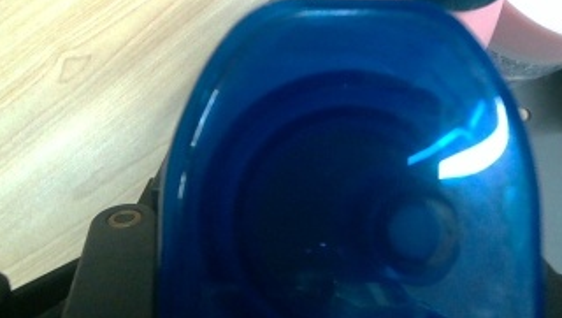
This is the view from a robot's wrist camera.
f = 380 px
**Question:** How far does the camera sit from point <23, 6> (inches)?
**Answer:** 7.7 inches.

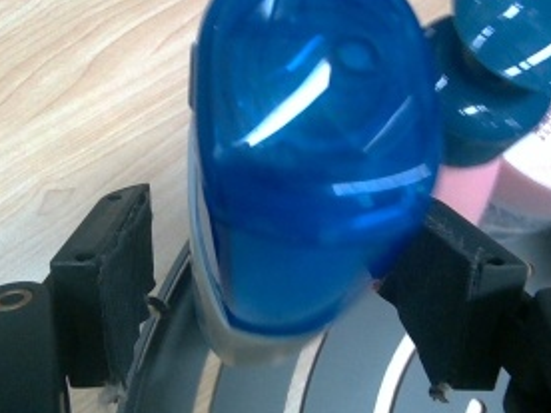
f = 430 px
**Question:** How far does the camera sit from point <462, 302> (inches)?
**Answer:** 3.1 inches.

